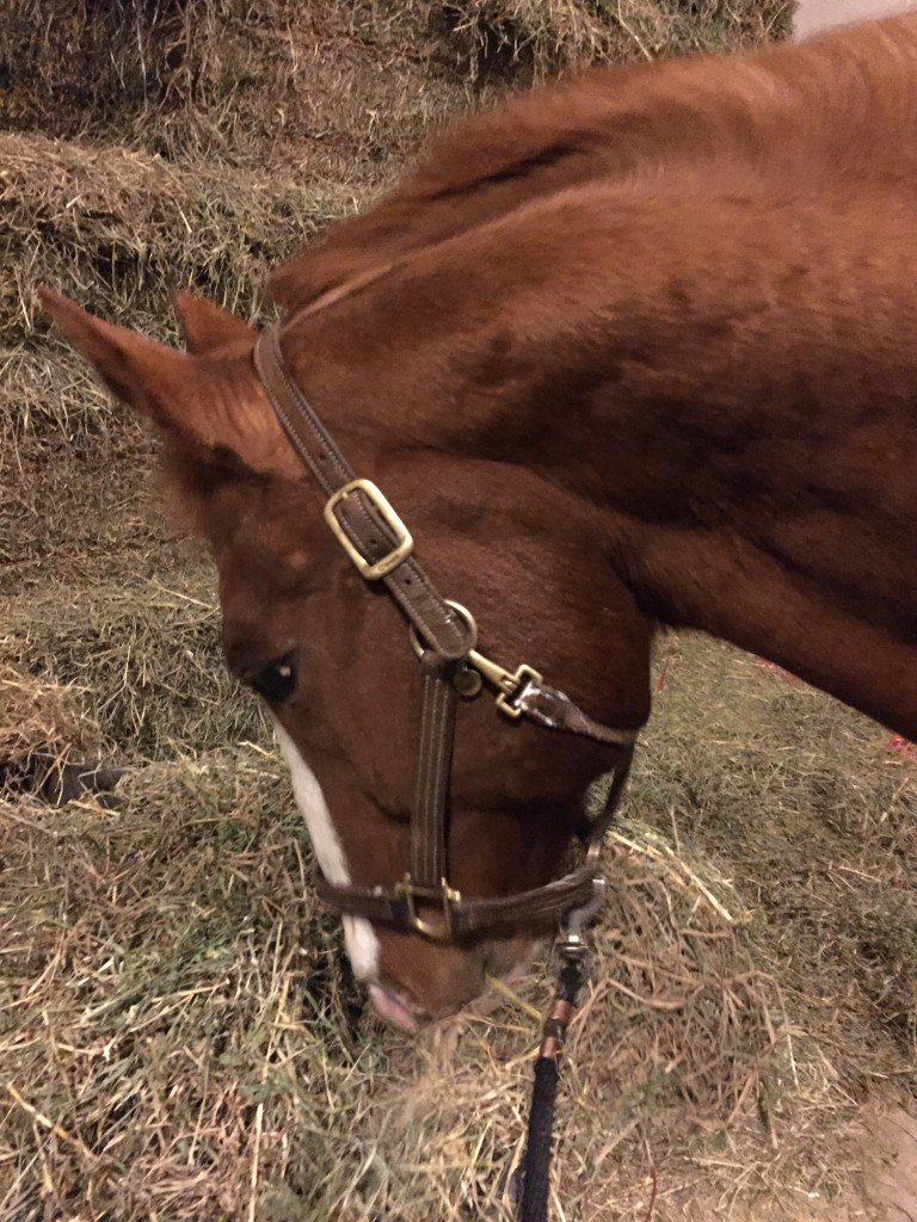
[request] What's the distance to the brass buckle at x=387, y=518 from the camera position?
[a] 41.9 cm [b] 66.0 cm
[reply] [b]
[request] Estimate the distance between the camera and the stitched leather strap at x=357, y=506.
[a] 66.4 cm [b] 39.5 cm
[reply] [a]
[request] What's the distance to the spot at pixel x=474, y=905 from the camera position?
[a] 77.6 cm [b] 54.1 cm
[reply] [a]
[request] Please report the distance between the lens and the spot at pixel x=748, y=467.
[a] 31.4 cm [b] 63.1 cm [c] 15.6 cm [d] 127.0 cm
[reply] [b]
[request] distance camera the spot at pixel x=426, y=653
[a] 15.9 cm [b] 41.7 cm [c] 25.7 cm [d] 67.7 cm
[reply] [d]
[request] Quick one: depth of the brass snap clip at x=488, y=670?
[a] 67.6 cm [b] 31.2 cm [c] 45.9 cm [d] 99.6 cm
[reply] [a]
